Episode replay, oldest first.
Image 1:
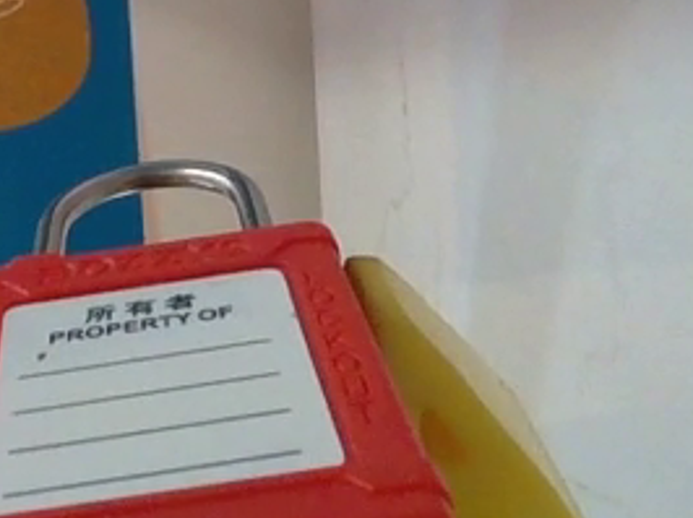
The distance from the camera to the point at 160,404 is 79 millimeters.
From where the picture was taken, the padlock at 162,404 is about 79 millimeters away.
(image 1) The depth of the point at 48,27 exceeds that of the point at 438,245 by 217 millimeters.
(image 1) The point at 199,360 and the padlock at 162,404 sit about 6 millimeters from each other.
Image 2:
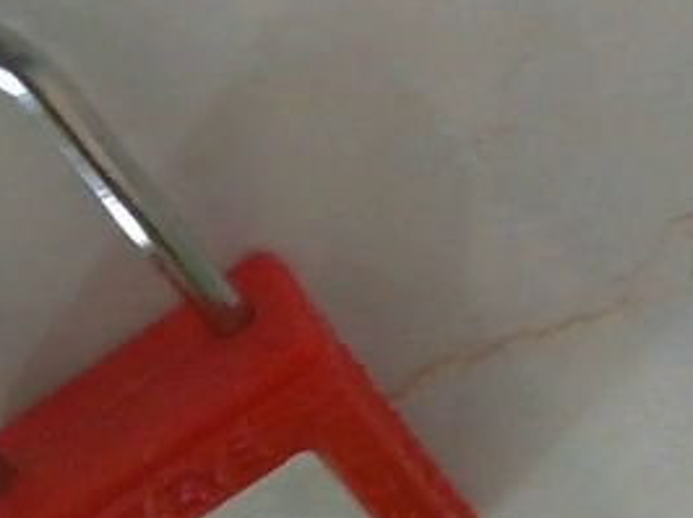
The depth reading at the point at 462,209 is 104 millimeters.
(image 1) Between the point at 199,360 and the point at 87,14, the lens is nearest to the point at 199,360.
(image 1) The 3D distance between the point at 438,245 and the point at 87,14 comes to 370 millimeters.
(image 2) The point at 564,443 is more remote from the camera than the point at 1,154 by 30 millimeters.
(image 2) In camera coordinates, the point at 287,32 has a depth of 92 millimeters.
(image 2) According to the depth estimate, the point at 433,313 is 109 millimeters from the camera.
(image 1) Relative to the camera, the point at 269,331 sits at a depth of 87 millimeters.
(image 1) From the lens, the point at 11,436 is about 77 millimeters away.
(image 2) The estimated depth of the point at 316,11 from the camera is 92 millimeters.
